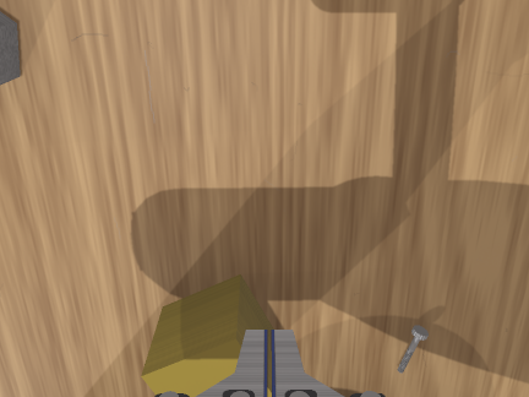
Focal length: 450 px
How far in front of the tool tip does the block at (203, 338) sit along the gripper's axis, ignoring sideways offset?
The forward distance from the fingertips along the gripper's pointing direction to the block at (203, 338) is 3.9 centimetres.
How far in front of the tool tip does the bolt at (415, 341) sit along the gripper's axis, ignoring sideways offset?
The forward distance from the fingertips along the gripper's pointing direction to the bolt at (415, 341) is 6.8 centimetres.
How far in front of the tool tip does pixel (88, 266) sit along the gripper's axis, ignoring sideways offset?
The forward distance from the fingertips along the gripper's pointing direction to pixel (88, 266) is 7.0 centimetres.
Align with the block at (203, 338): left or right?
With the gripper as reference, the block at (203, 338) sits to the left.
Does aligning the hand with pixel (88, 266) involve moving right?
no
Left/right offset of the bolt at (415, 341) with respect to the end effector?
The TCP must translate sideways to align with the bolt at (415, 341), by 6.8 centimetres right.
